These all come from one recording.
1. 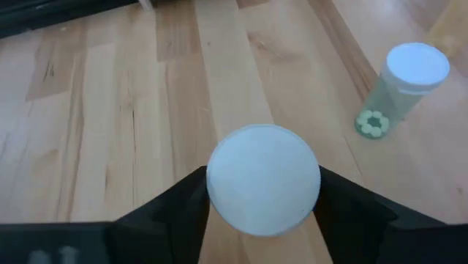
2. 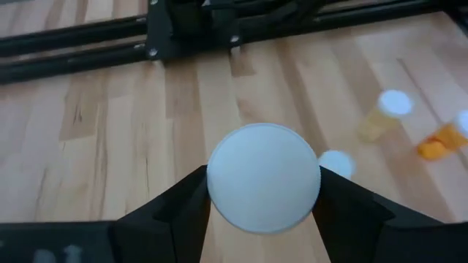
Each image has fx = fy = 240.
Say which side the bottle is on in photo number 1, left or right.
Right
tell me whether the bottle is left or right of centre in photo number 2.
Right
